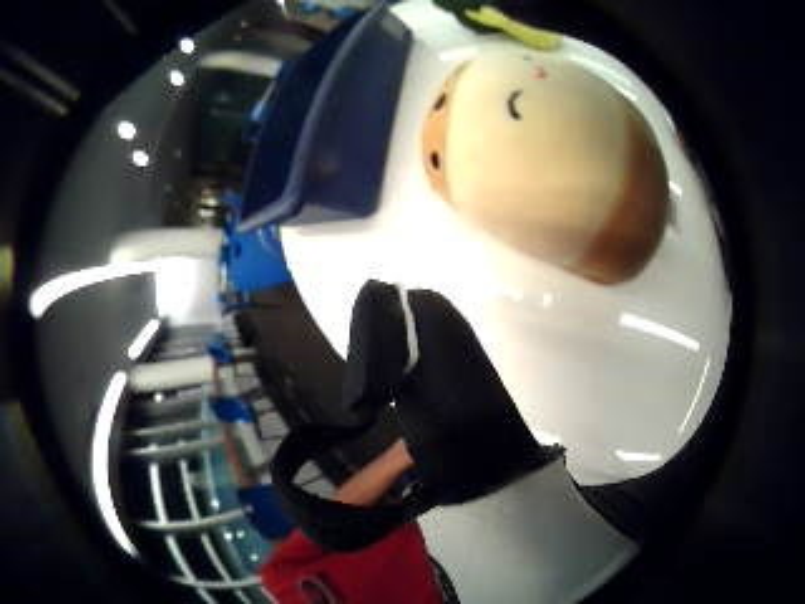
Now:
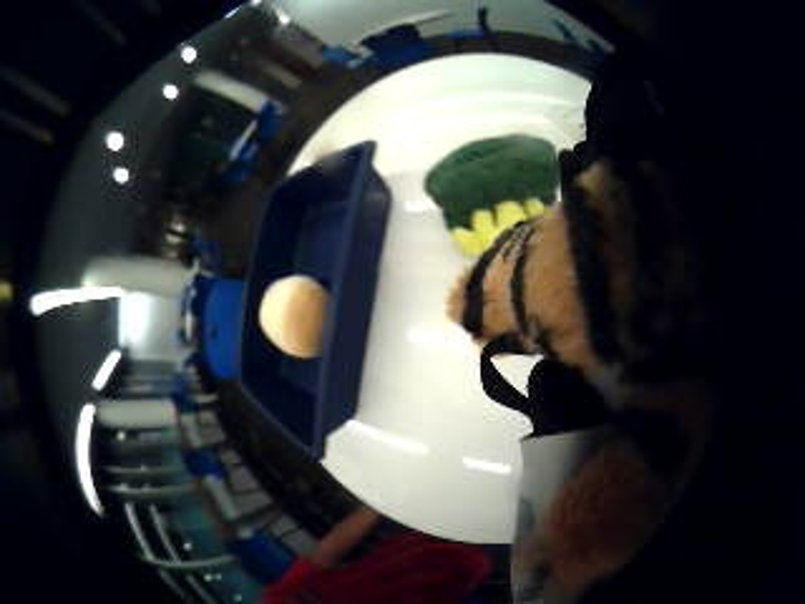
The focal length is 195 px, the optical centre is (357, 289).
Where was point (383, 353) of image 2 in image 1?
[416, 126]
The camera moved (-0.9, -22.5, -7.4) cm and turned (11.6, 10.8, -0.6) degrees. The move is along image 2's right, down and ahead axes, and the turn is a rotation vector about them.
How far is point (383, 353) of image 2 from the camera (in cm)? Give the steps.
Same point in image 1: (416, 126)
Lens distortion: too large to triangulate
Depth: about 27.2 cm
